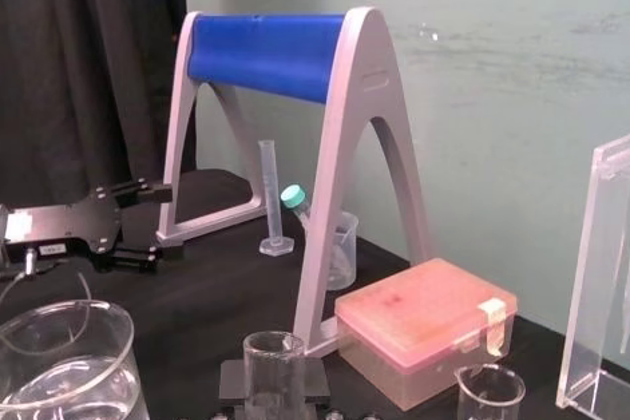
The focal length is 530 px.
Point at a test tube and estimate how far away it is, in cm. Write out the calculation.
Position in the image: (272, 376)
Opposite edges: (245, 408), (307, 407)
Span in pixels = sqrt((307 - 245)**2 + (408 - 407)**2) = 62 px
Actual span ~ 1.8 cm
Depth = focal length * actual span / span in pixels = 530 * 1.8 / 62 = 15.4 cm
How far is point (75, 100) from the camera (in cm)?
110.2
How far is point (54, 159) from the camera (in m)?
1.230
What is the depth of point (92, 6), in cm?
103.7
